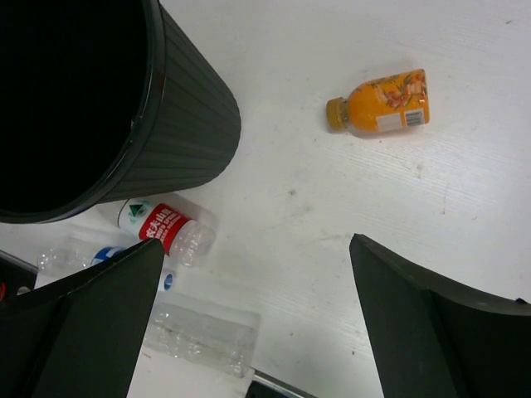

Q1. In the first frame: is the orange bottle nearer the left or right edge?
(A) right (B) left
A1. A

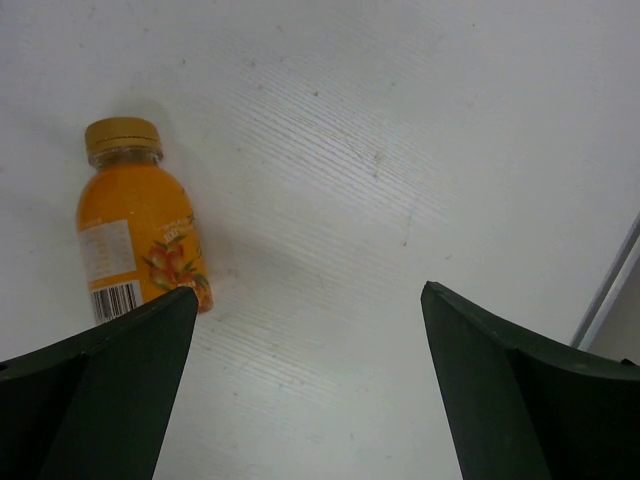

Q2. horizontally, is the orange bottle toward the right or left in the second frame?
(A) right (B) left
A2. B

